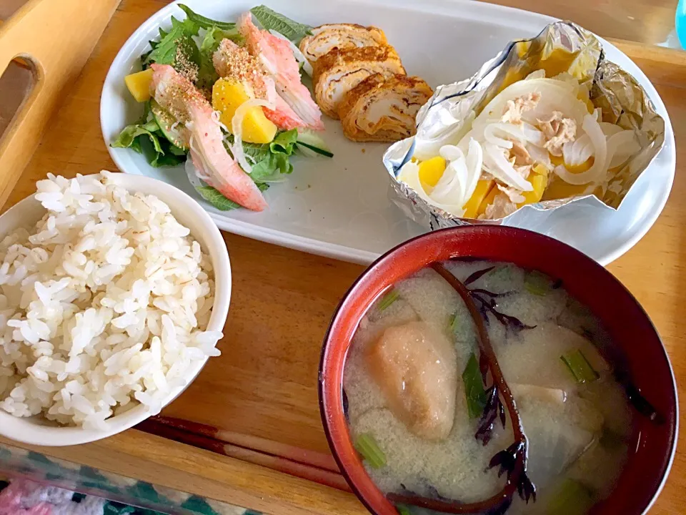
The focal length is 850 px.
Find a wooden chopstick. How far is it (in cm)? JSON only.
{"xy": [243, 450], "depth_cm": 36.4}
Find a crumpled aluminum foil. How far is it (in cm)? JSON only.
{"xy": [491, 81], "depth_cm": 41.9}
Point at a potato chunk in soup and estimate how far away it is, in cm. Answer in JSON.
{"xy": [417, 377], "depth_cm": 34.0}
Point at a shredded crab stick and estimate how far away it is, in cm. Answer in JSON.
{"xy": [204, 137], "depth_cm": 41.2}
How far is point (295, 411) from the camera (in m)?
0.377
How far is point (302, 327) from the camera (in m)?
0.391
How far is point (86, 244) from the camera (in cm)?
34.7
